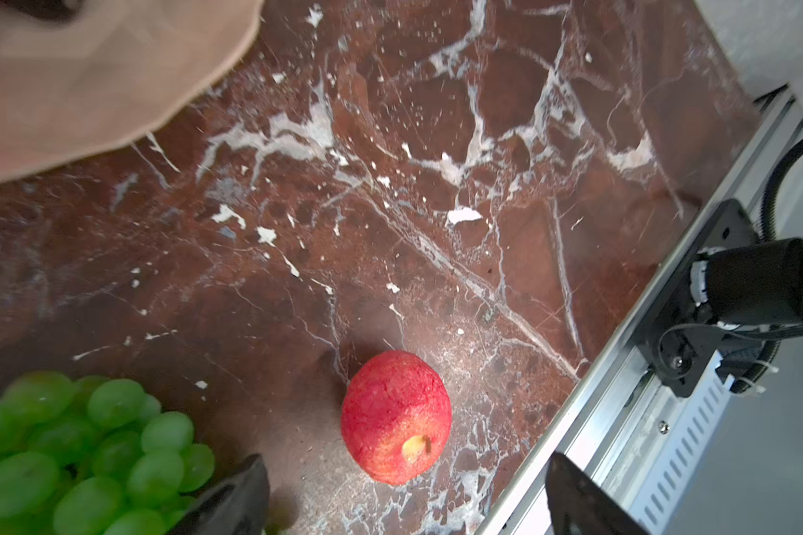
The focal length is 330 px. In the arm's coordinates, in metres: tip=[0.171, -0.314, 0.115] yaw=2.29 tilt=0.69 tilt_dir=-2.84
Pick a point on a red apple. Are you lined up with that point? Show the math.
Red apple: at (396, 419)
Spot straight below the gripper: (362, 426)
Offset right in the picture: about 0.015 m
Offset up in the picture: about 0.003 m
Picture right, in the arm's axes = (cos(yaw), sin(yaw)) = (cos(2.29), sin(2.29)) = (-0.659, 0.752)
Picture up, in the arm's axes = (-sin(yaw), cos(yaw)) = (-0.752, -0.659)
Move = offset right * picture right + offset up * picture up = 0.015 * (-0.659, 0.752) + 0.003 * (-0.752, -0.659) = (-0.012, 0.009) m
Target = tip + move = (0.171, -0.314) + (-0.012, 0.009) = (0.159, -0.305) m
Length of the move = sqrt((-0.012)^2 + 0.009^2) = 0.015 m
Lined up (within 0.02 m)? 0.015 < 0.02, so yes
